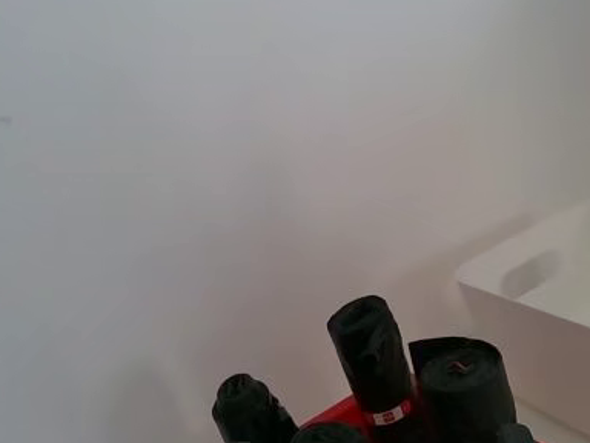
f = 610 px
(1) Can you tell me which is farther away, the point at column 470, row 93 or the point at column 82, row 71?
Solution: The point at column 470, row 93.
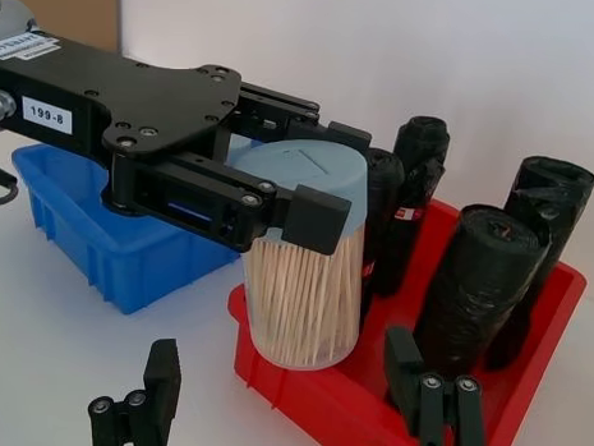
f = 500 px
(2) Can you tell me which is farther away, the point at column 308, row 340 or the point at column 188, row 13?
Solution: The point at column 188, row 13.
